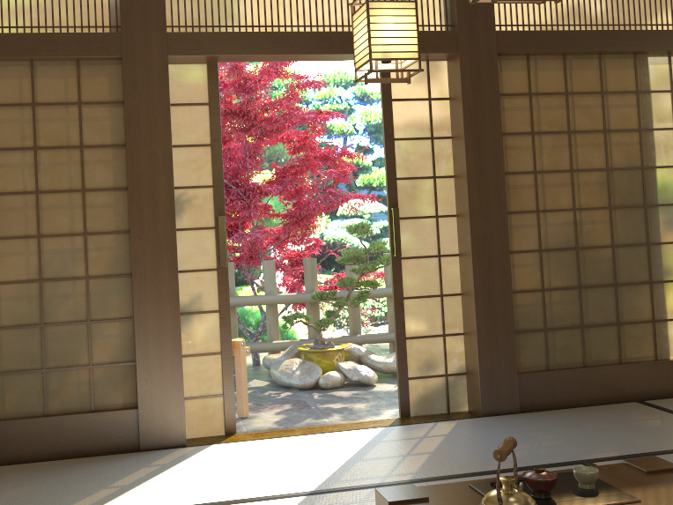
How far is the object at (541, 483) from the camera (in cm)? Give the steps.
Endpoints: (522, 478), (557, 478)
True size ≈ 10.4 cm
Size in the image = 557 − 522 = 35 px
Focal length ≈ 780 px
Depth = focal length × true size / size in the image = 780 × 10.4 / 35 = 231.8 cm
